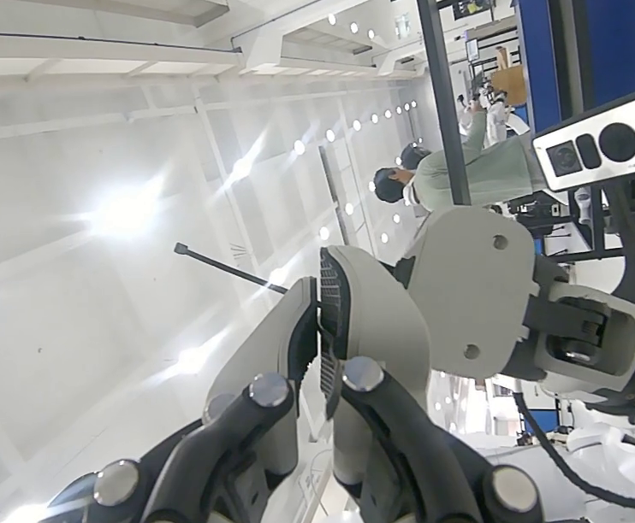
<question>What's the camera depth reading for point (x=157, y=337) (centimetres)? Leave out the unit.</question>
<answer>431.2</answer>
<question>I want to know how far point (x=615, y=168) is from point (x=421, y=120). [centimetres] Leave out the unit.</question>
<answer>850.8</answer>
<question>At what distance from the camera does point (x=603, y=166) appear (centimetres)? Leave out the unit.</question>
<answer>19.6</answer>
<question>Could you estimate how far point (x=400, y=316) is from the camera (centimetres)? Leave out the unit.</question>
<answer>10.3</answer>
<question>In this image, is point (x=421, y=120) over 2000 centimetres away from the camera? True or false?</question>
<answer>False.</answer>
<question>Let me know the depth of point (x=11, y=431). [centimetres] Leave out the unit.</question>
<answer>333.7</answer>
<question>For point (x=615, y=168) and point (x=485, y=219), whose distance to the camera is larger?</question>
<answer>point (x=615, y=168)</answer>
